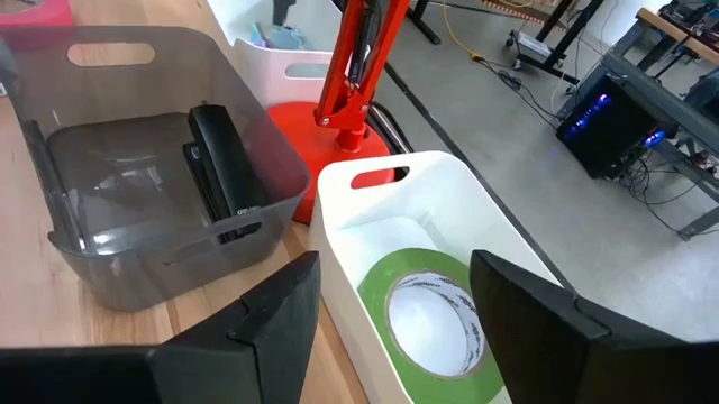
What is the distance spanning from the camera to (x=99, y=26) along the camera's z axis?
0.858 ft

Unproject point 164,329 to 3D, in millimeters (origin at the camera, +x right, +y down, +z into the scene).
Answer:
(-127, 80, 227)

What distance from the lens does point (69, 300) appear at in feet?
0.721

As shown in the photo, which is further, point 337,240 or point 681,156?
point 681,156

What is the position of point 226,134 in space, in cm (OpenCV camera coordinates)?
(-10.7, -5.2, 27.6)

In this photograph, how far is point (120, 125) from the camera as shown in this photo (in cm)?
31.2

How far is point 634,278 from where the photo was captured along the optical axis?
191.1 centimetres

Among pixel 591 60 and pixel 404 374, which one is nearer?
pixel 404 374

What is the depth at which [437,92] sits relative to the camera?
8.195 feet

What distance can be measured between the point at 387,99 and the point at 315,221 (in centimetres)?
208.2

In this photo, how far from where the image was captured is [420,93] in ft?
7.901

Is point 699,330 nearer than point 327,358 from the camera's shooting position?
No

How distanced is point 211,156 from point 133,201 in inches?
2.89

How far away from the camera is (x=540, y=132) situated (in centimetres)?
263.8

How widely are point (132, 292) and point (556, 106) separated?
11.144 feet

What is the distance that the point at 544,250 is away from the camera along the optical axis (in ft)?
5.922

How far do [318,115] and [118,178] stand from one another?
16.5 centimetres

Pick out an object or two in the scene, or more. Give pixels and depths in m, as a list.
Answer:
- black stapler (219, 168): 0.261 m
